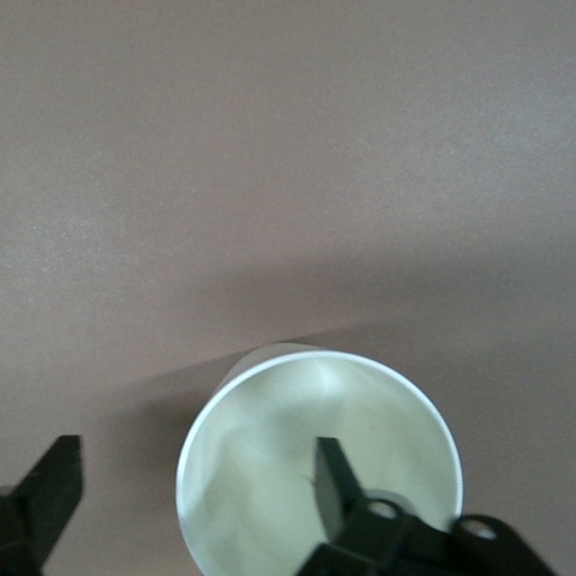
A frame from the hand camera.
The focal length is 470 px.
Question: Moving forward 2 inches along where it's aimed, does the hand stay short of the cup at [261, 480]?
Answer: no

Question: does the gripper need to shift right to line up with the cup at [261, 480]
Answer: yes

